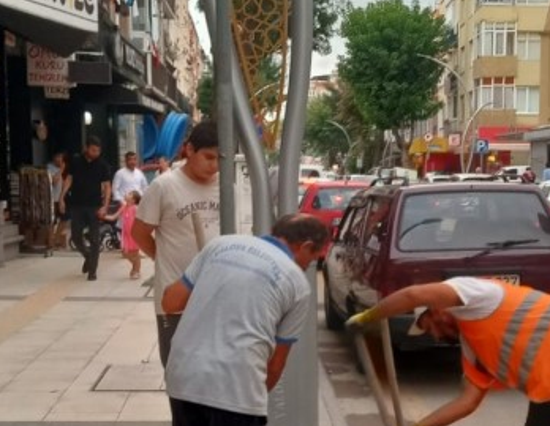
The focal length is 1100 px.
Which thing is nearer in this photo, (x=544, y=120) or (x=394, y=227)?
(x=394, y=227)

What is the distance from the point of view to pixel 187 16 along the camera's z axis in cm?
7347

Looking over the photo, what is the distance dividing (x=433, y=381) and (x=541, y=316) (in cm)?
486

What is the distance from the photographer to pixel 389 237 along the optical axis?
900 centimetres

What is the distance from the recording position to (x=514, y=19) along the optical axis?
58.2 m

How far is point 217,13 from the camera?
6.11 meters

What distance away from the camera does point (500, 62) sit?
57.6 meters

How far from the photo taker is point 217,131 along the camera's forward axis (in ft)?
20.1

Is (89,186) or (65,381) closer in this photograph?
(65,381)

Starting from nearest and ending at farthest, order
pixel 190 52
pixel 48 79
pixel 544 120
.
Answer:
pixel 48 79 < pixel 544 120 < pixel 190 52

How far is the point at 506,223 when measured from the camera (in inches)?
357

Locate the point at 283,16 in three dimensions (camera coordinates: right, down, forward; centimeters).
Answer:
(6, -115, 653)

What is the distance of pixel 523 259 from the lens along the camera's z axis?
8.69 m

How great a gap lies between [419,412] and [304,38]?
3087mm

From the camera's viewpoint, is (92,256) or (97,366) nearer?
(97,366)

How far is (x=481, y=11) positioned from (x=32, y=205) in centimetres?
4360

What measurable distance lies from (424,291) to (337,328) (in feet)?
25.9

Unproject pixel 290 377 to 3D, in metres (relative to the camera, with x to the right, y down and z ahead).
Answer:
(0.08, 0.95, 6.25)

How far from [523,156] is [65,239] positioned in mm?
42496

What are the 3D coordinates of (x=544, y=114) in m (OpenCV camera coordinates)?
(11.89, -4.37, 48.17)

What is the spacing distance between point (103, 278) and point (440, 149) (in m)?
44.9

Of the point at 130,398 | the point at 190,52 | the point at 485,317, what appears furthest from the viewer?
the point at 190,52

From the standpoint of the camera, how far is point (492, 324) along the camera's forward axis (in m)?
4.47
